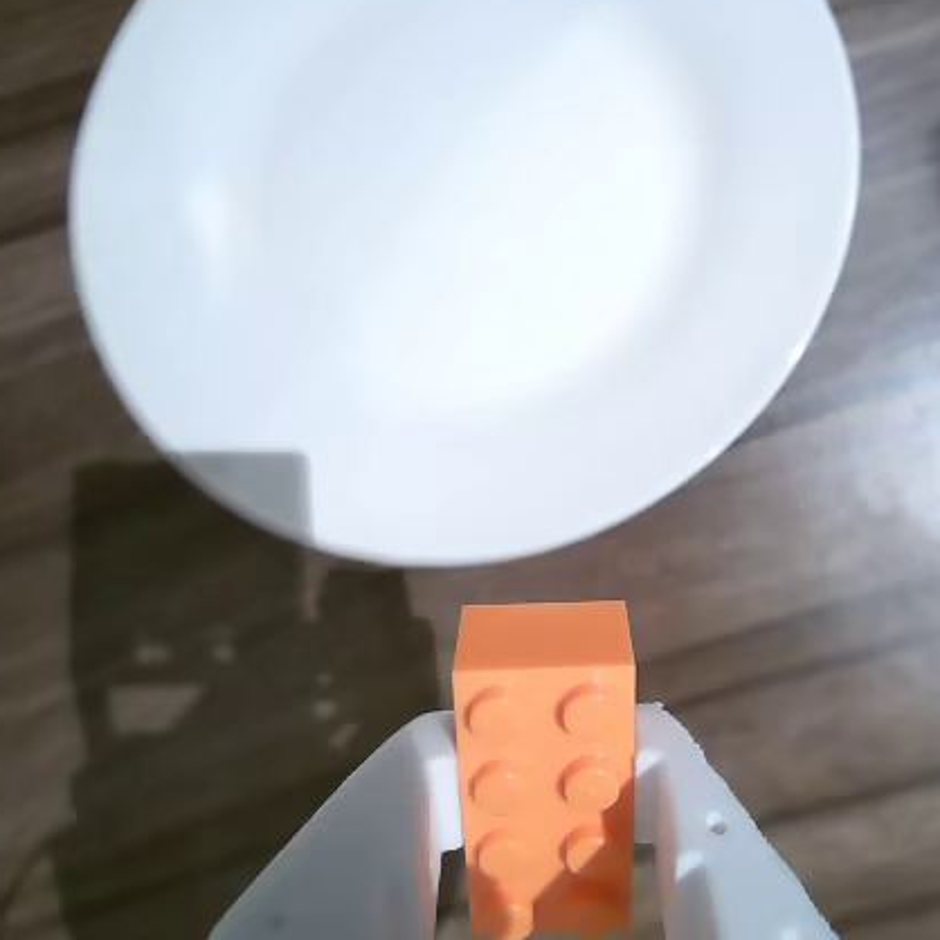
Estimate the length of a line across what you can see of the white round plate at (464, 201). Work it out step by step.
Real size ≈ 18.8 cm
Edges: (70, 213), (855, 213)
Apparent size = 855 − 70 = 785 px
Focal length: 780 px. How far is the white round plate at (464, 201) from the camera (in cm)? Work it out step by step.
Depth = focal length × real size ÷ apparent size = 780 × 18.8 ÷ 785 = 18.7 cm
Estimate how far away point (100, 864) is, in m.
0.195
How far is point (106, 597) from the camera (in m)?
0.207
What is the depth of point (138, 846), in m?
0.195
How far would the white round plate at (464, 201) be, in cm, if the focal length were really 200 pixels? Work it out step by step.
Depth = focal length × real size ÷ apparent size = 200 × 18.8 ÷ 785 = 4.8 cm
